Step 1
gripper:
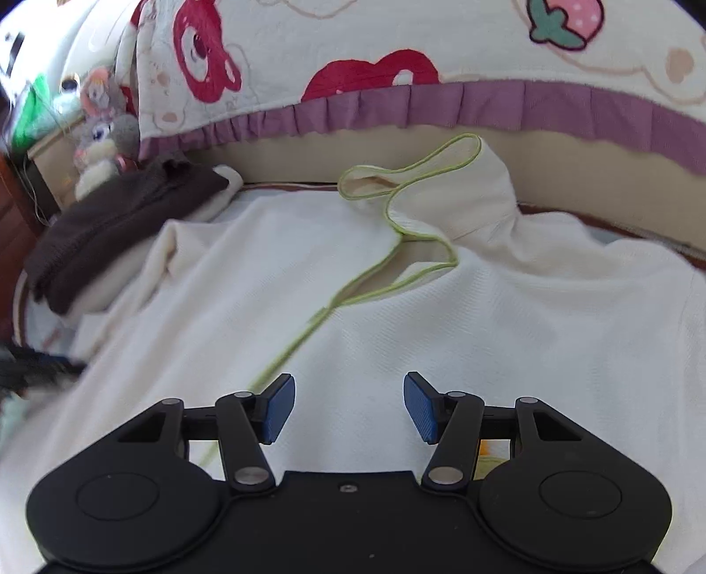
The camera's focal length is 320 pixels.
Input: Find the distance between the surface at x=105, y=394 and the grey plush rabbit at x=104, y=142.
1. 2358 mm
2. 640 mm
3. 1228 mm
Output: 2. 640 mm
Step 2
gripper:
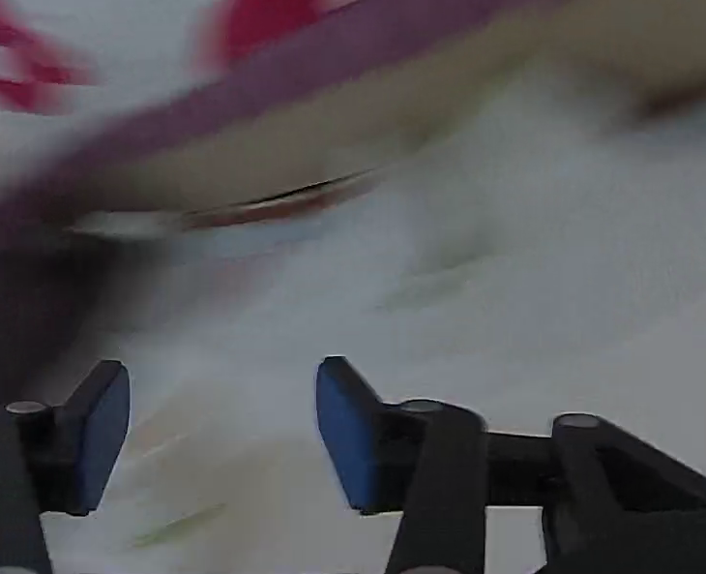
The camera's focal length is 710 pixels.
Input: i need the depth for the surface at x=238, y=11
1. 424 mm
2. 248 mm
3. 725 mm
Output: 1. 424 mm
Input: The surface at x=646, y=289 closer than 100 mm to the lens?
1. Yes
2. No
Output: 2. No
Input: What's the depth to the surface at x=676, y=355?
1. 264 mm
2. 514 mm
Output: 1. 264 mm
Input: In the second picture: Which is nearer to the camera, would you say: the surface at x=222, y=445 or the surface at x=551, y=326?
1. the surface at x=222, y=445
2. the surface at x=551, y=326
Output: 2. the surface at x=551, y=326
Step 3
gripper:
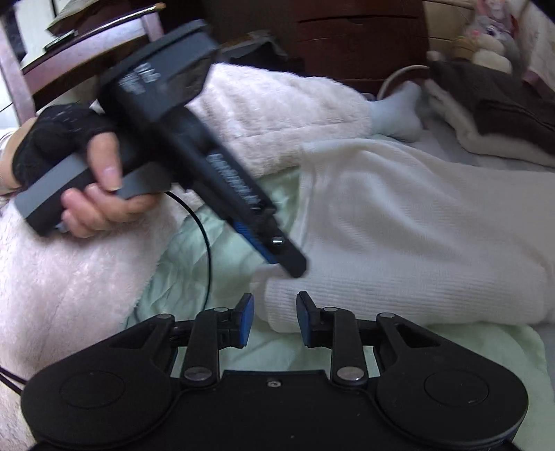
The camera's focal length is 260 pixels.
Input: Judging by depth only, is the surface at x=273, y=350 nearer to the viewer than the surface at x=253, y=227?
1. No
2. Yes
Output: 1. No
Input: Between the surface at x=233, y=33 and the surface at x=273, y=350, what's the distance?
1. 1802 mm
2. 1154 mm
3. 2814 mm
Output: 2. 1154 mm
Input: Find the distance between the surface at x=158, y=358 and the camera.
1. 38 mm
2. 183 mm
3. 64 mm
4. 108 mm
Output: 3. 64 mm
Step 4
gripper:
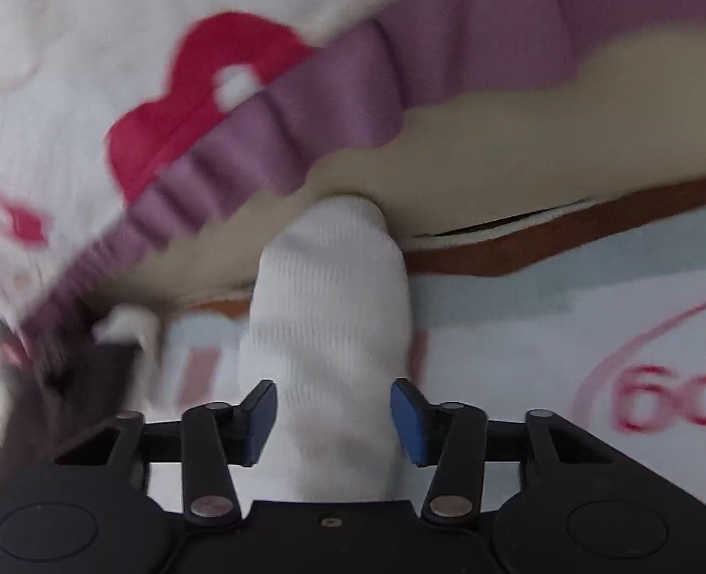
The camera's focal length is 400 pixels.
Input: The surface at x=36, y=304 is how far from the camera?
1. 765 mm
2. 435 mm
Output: 2. 435 mm
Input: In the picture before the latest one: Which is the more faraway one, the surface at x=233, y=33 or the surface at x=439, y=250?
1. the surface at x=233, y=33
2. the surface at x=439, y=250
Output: 1. the surface at x=233, y=33
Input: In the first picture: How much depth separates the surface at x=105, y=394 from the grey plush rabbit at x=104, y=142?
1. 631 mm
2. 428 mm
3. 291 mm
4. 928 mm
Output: 3. 291 mm
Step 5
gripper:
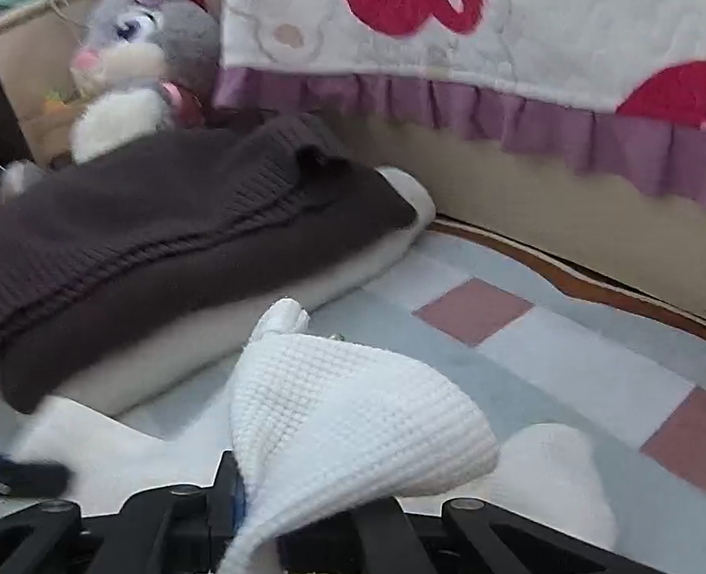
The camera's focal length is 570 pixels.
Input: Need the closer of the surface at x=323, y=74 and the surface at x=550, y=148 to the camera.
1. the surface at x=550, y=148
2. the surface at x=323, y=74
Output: 1. the surface at x=550, y=148
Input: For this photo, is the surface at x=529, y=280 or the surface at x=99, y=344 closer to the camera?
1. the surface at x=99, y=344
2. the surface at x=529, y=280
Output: 1. the surface at x=99, y=344
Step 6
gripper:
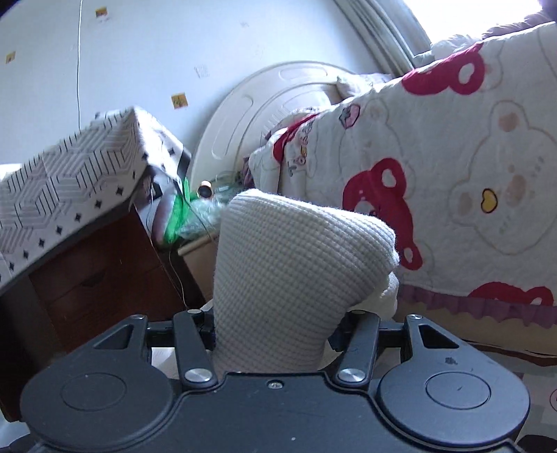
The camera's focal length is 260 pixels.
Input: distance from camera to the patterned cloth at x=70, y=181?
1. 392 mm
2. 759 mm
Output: 1. 392 mm
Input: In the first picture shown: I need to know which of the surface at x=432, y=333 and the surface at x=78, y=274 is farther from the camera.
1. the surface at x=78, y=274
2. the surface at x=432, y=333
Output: 1. the surface at x=78, y=274
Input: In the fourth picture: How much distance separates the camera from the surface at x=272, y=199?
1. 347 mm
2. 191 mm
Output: 2. 191 mm
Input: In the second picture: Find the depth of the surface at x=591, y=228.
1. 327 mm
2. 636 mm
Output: 1. 327 mm
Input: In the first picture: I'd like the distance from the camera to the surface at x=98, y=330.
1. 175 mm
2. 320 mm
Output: 2. 320 mm
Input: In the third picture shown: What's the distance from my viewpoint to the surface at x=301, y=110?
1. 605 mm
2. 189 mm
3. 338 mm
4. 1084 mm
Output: 3. 338 mm
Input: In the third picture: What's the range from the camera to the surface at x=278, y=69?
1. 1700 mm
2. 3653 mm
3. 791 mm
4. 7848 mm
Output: 3. 791 mm
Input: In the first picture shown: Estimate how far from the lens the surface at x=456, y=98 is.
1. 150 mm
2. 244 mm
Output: 2. 244 mm
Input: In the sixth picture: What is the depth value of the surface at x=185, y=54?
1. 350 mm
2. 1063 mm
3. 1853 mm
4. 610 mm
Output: 2. 1063 mm
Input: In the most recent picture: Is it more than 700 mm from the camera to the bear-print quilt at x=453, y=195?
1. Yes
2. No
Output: 2. No
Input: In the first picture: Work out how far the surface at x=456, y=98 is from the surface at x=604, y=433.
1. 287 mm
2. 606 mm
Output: 1. 287 mm
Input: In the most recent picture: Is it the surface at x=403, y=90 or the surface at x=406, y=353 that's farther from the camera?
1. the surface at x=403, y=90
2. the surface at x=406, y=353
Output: 1. the surface at x=403, y=90
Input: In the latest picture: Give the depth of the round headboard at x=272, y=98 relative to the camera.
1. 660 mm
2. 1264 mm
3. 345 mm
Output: 2. 1264 mm
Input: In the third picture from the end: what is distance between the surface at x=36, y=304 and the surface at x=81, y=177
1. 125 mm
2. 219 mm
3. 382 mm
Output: 3. 382 mm
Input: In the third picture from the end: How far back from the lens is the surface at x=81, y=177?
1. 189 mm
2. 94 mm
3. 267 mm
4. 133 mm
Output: 1. 189 mm
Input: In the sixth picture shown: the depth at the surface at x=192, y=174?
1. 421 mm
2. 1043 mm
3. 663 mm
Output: 2. 1043 mm
